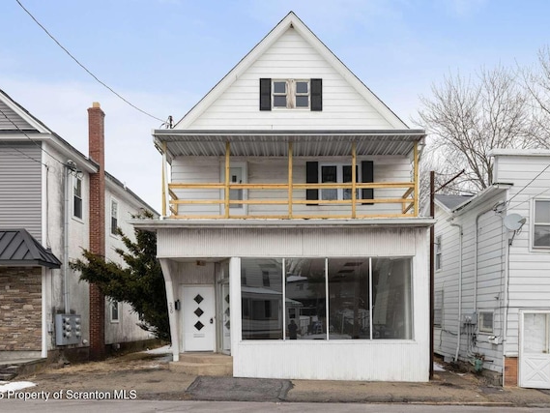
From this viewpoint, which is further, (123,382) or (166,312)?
(166,312)

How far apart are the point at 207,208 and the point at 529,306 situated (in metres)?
9.14

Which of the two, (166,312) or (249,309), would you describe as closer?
(249,309)

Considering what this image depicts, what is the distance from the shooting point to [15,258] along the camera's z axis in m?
17.7

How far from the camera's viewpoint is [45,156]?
756 inches

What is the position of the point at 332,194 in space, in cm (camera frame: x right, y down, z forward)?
(167, -33, 1906)

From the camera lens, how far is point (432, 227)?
18.5 metres

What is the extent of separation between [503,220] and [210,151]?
8.20 metres

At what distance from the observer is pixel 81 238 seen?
22274mm

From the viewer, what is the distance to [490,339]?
17932 mm

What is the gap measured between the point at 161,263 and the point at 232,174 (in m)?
3.42

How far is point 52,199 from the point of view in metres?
19.6

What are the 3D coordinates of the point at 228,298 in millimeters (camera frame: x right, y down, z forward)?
(-1309, 2591, 18724)

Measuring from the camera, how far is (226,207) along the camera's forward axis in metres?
17.6

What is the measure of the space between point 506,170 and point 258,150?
22.1ft

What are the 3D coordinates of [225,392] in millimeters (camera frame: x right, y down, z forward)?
(-1143, 4303, 15387)

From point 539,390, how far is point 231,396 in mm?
8037

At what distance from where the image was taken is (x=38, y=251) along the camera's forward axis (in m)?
18.1

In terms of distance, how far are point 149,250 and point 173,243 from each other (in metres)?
4.17

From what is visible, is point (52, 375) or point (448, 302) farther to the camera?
point (448, 302)

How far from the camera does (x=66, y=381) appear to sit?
16.3 meters
